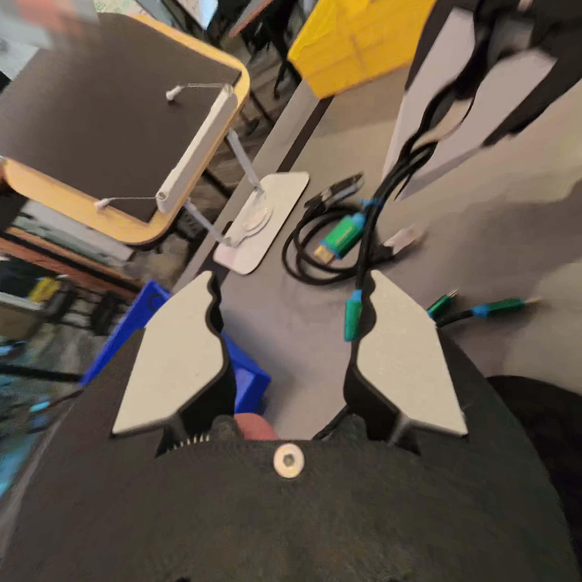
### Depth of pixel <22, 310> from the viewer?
roughly 4088mm

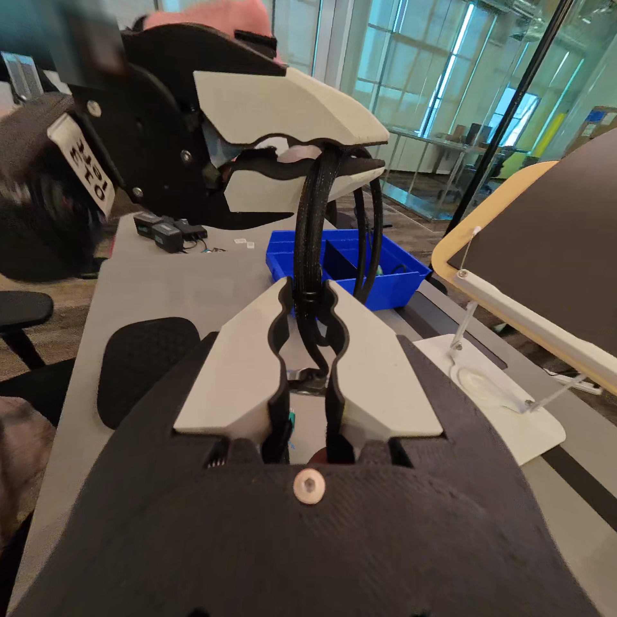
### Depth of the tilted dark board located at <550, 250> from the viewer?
roughly 337mm

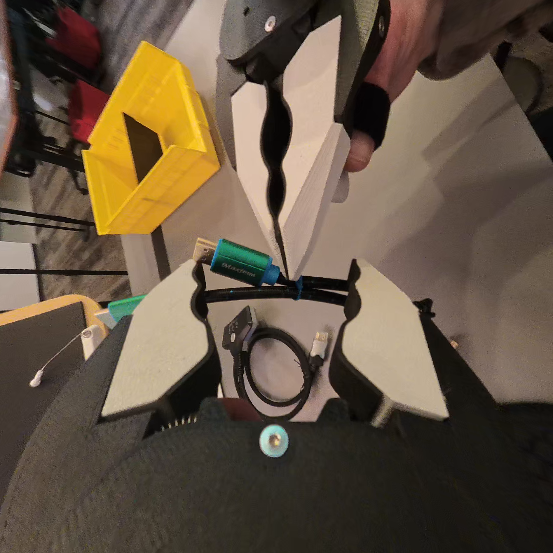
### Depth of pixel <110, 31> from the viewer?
roughly 2288mm

